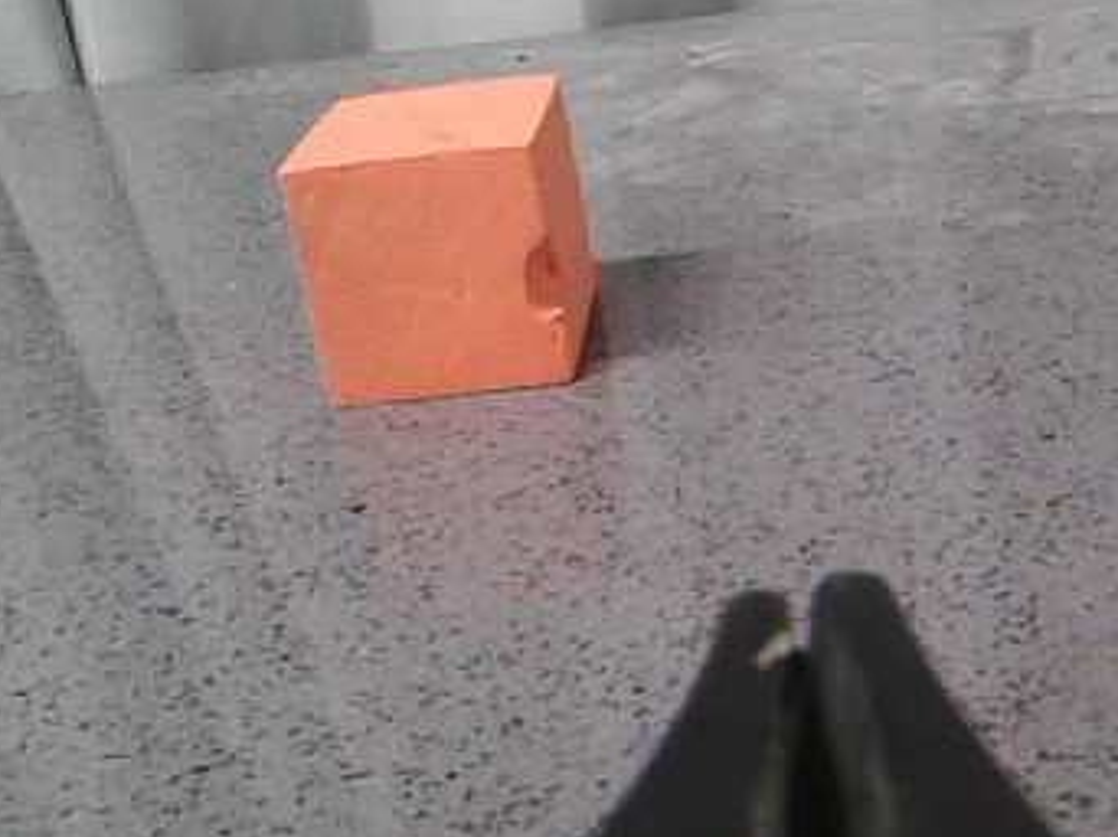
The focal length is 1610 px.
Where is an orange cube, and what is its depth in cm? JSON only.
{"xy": [439, 240], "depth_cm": 37.7}
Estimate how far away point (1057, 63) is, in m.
0.603
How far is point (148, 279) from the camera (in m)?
0.491
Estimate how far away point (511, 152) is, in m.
0.370
